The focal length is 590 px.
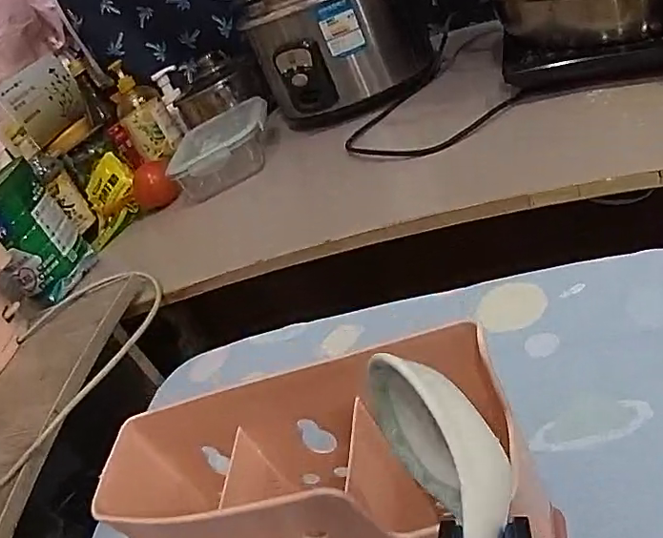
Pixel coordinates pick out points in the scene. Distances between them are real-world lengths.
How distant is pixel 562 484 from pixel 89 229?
0.915 meters

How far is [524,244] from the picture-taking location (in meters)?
0.589

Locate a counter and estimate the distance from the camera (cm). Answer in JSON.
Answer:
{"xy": [578, 145], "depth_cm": 52.2}

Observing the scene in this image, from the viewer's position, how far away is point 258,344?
0.558 m

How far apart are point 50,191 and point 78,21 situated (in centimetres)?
46.6

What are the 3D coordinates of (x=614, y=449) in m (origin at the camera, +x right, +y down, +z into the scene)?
(0.157, 0.099, 0.291)

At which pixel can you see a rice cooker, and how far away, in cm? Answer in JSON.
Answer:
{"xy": [340, 31], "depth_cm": 74.6}

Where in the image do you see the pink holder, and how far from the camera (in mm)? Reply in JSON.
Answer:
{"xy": [254, 507], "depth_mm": 199}

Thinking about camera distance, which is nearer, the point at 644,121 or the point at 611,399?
the point at 611,399

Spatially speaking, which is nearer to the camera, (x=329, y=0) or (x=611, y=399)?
(x=611, y=399)

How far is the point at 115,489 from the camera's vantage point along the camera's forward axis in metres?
0.258

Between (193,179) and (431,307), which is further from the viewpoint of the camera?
(193,179)

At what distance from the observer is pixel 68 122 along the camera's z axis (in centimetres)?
110.6

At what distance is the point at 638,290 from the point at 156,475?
337 millimetres

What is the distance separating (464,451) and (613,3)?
0.617m

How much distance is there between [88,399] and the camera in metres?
0.691

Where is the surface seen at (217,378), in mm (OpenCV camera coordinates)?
(-109, 98, 549)

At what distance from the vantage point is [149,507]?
0.886 feet

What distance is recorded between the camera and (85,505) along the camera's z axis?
0.666 m

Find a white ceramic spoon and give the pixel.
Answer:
[445, 441]

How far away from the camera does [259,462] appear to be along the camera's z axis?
275 mm
